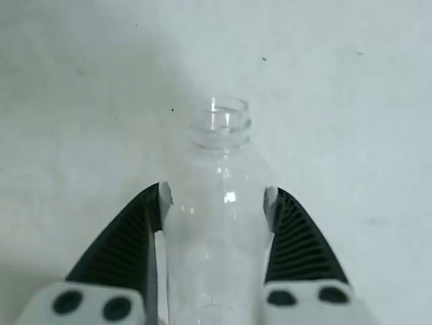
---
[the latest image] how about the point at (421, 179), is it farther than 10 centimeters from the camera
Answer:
yep
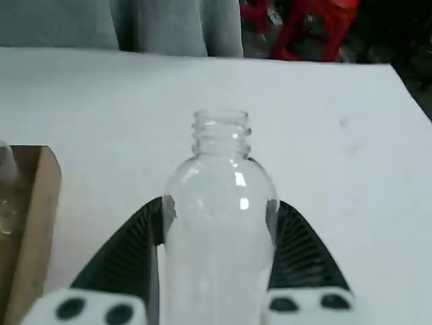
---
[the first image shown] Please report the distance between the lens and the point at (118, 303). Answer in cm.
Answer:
roughly 7.4 centimeters
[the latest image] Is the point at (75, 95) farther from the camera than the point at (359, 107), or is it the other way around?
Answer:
the point at (359, 107)
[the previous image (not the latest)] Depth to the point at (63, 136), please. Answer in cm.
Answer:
roughly 17.1 centimeters
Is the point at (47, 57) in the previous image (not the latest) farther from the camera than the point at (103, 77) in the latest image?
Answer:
nope
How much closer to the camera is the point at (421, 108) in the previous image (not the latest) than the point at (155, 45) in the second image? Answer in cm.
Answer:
27.4 centimeters
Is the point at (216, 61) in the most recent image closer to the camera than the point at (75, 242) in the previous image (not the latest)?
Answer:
nope
